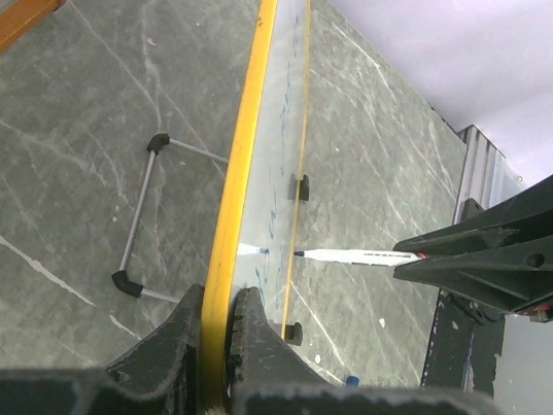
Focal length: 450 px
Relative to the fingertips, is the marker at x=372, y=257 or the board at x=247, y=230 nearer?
the board

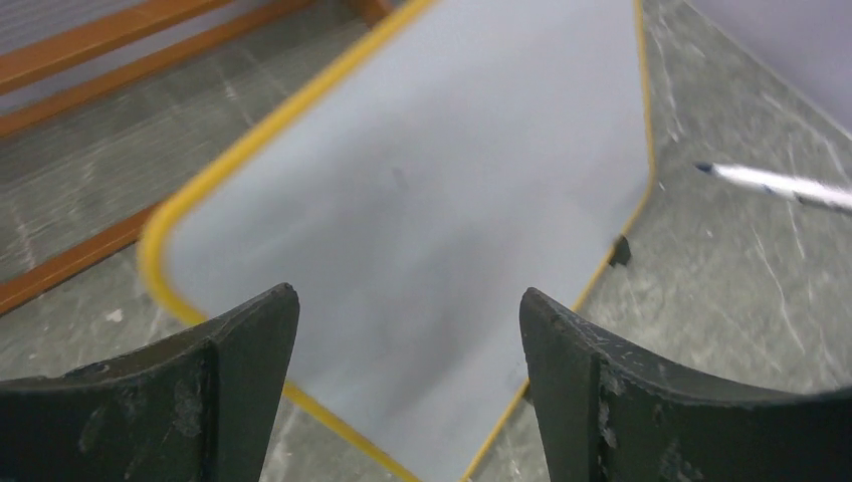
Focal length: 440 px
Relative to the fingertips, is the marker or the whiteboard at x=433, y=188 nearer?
the whiteboard

